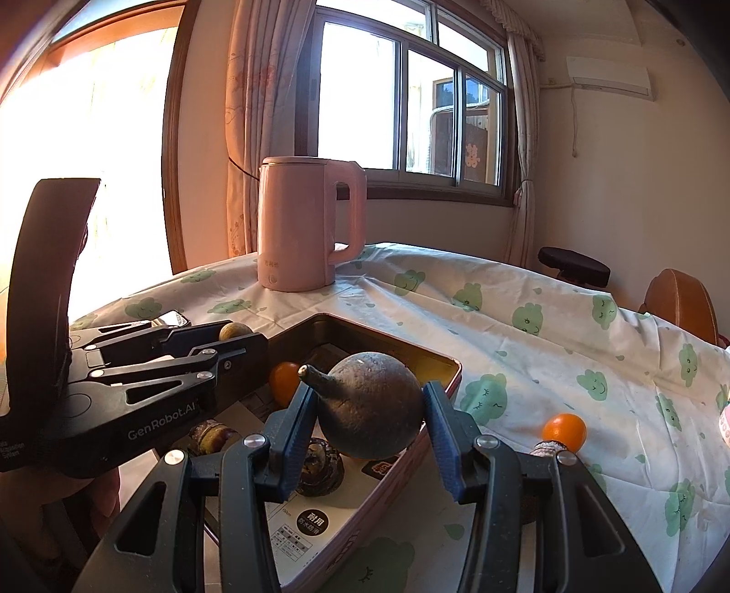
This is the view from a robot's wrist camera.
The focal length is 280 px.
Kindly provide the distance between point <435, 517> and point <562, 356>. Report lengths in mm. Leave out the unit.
257
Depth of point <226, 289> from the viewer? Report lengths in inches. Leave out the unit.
17.0
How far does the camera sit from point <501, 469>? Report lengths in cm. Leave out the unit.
6.2
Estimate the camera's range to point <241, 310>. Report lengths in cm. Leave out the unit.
37.1
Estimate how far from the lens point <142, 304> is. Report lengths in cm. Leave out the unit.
33.1
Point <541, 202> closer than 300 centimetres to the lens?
Yes
